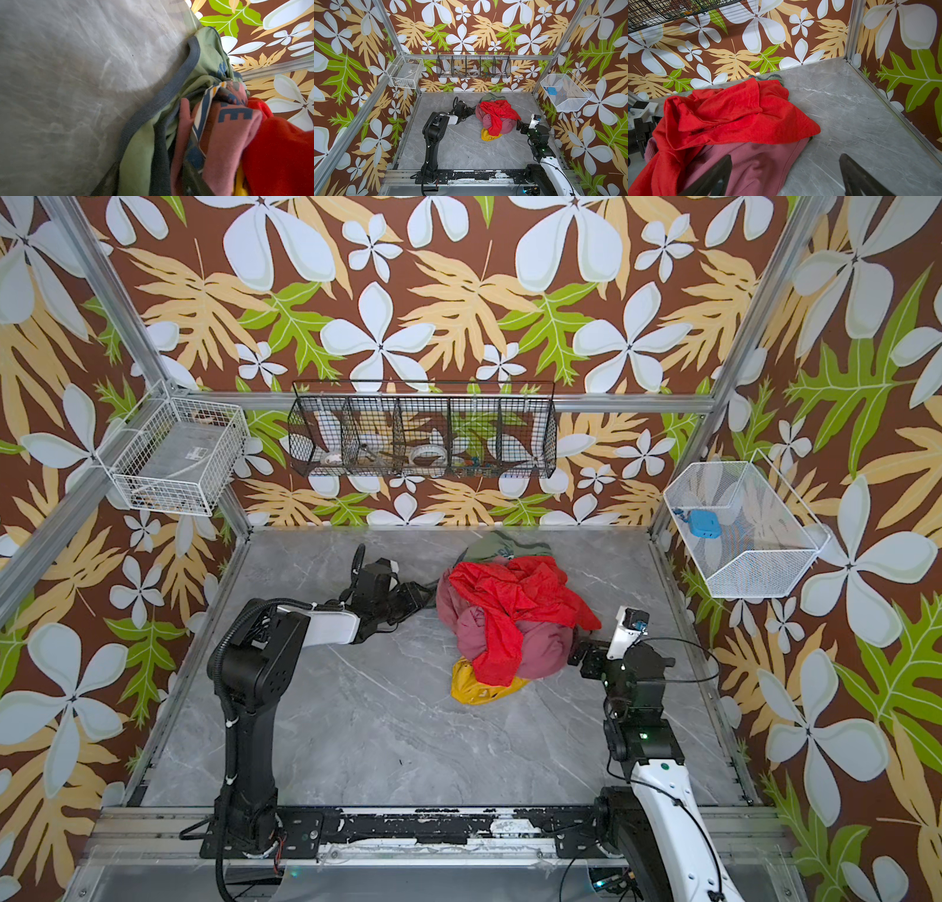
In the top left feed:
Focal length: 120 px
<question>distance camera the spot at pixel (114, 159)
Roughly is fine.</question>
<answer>Around 10 centimetres.</answer>
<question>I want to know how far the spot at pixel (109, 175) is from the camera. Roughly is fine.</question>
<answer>7 centimetres or so.</answer>
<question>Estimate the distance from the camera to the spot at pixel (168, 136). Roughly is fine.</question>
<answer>Maybe 13 centimetres.</answer>
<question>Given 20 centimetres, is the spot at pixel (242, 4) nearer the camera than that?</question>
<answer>No.</answer>
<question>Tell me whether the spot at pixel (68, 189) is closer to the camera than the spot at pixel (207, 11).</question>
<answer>Yes.</answer>
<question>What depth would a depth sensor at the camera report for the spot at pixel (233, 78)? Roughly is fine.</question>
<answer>Maybe 29 centimetres.</answer>
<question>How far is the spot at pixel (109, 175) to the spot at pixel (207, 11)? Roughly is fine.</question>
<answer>Just about 38 centimetres.</answer>
